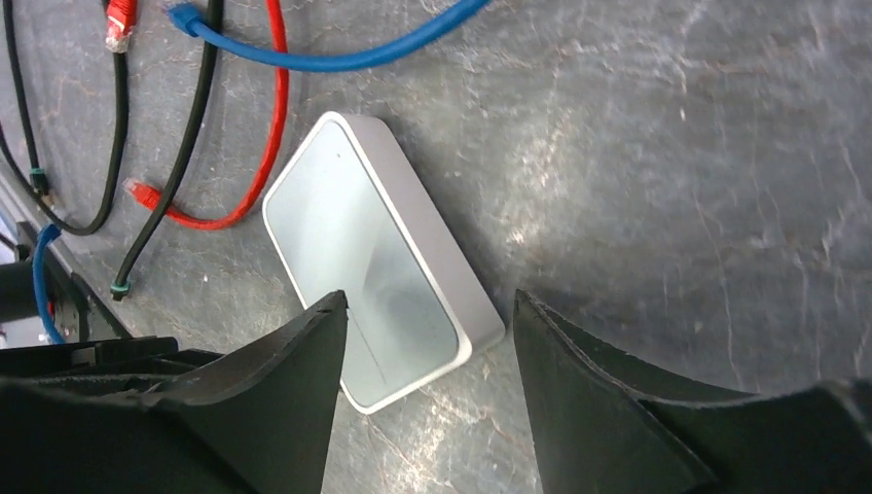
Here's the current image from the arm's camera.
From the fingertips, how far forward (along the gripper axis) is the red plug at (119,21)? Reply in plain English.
The approach-axis offset between the TCP and the red plug at (119,21) is 8.3 inches.
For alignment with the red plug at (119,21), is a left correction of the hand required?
yes
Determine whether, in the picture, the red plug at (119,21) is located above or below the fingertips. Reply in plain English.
The red plug at (119,21) appears above the fingertips in the picture.
